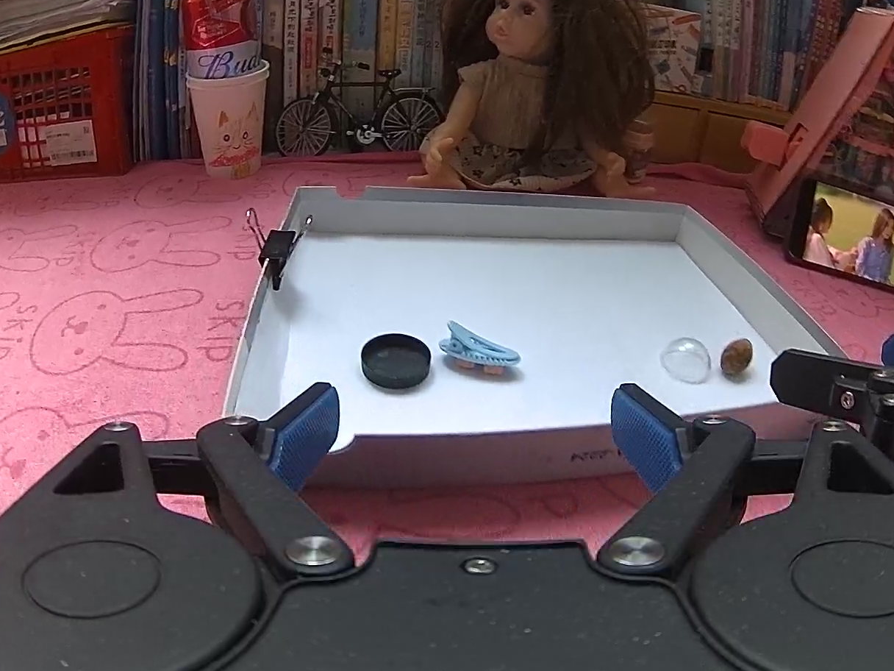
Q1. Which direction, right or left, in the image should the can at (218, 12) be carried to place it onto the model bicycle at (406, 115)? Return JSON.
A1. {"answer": "right"}

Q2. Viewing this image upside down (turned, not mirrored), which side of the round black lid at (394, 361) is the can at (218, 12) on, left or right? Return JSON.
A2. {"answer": "right"}

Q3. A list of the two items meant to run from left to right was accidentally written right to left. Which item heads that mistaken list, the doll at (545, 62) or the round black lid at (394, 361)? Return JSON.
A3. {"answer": "the doll"}

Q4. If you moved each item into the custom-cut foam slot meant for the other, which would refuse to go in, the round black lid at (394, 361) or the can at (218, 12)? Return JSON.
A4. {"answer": "the can"}

